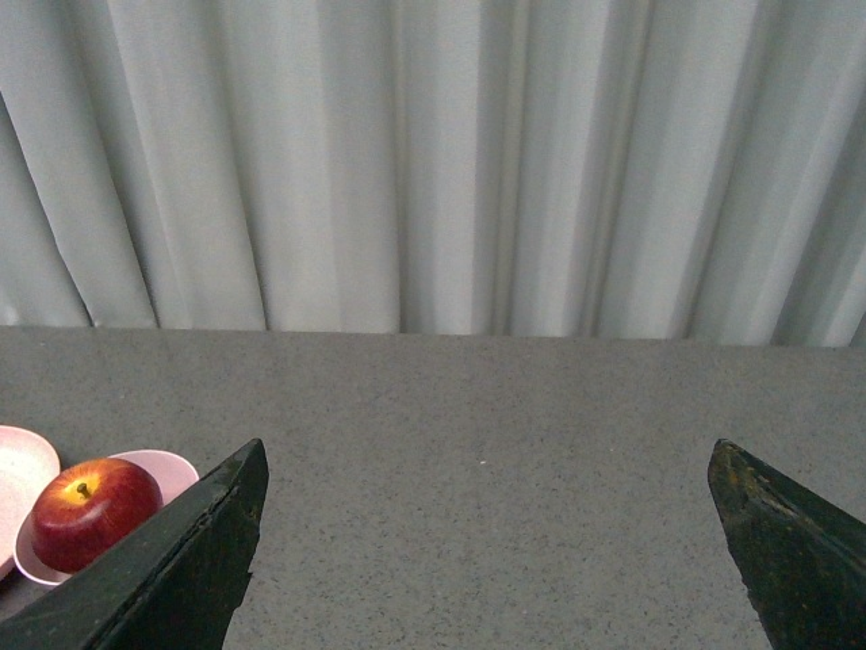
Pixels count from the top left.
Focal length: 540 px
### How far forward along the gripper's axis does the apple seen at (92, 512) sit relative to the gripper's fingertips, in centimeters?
about 16.6cm

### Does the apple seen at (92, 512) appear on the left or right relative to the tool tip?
left

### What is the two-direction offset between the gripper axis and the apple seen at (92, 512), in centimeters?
left by 23.1cm / down by 20.7cm

